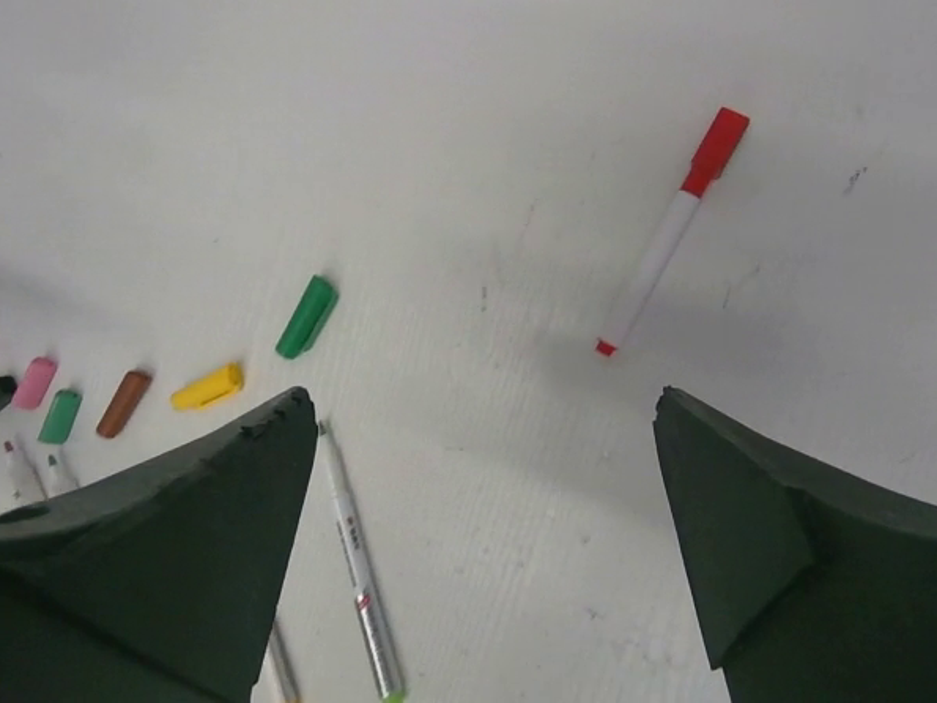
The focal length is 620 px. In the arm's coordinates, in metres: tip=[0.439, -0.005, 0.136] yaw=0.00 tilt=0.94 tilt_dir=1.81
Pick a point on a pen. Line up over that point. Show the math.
Pen: pixel (366, 596)
Going straight down, the gripper lands at: (573, 377)
Error right in the image ≈ -0.095 m
Error up in the image ≈ -0.104 m
Image right, in the arm's axes = (cos(yaw), sin(yaw)) = (cos(0.00), sin(0.00)) = (1.000, 0.000)
Image up, in the arm's axes = (-sin(yaw), cos(yaw)) = (0.000, 1.000)
Move = error right · image right + error up · image up = -0.095 · (1.000, 0.000) + (-0.104) · (0.000, 1.000) = (-0.095, -0.104) m
New position = tip + move = (0.439, -0.005) + (-0.095, -0.104) = (0.344, -0.109) m
Distance to move = √((-0.095)² + (-0.104)²) = 0.141 m
Lined up to begin with (within 0.02 m)? 0.141 ≥ 0.02, so no
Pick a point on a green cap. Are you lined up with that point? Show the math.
Green cap: pixel (320, 297)
Going straight down, the gripper lands at: (573, 377)
Error right in the image ≈ -0.117 m
Error up in the image ≈ 0.035 m
Image right, in the arm's axes = (cos(yaw), sin(yaw)) = (cos(0.00), sin(0.00)) = (1.000, 0.000)
Image up, in the arm's axes = (-sin(yaw), cos(yaw)) = (0.000, 1.000)
Move = error right · image right + error up · image up = -0.117 · (1.000, 0.000) + 0.035 · (0.000, 1.000) = (-0.117, 0.035) m
New position = tip + move = (0.439, -0.005) + (-0.117, 0.035) = (0.322, 0.030) m
Distance to move = √((-0.117)² + 0.035²) = 0.122 m
Lined up (within 0.02 m)? 0.122 ≥ 0.02, so no
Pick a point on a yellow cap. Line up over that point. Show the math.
Yellow cap: pixel (222, 383)
Going straight down, the gripper lands at: (573, 377)
Error right in the image ≈ -0.173 m
Error up in the image ≈ -0.007 m
Image right, in the arm's axes = (cos(yaw), sin(yaw)) = (cos(0.00), sin(0.00)) = (1.000, 0.000)
Image up, in the arm's axes = (-sin(yaw), cos(yaw)) = (0.000, 1.000)
Move = error right · image right + error up · image up = -0.173 · (1.000, 0.000) + (-0.007) · (0.000, 1.000) = (-0.173, -0.007) m
New position = tip + move = (0.439, -0.005) + (-0.173, -0.007) = (0.266, -0.012) m
Distance to move = √((-0.173)² + (-0.007)²) = 0.173 m
Lined up to begin with (within 0.02 m)? 0.173 ≥ 0.02, so no
